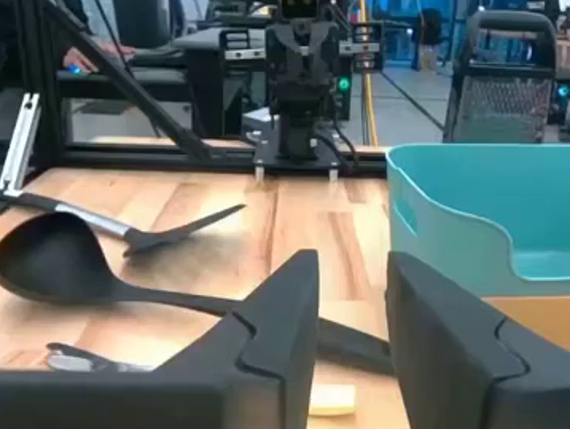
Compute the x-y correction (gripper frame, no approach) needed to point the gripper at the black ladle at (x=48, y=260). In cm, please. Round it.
23 cm left; 15 cm down
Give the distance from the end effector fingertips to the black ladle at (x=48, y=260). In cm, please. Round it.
about 39 cm
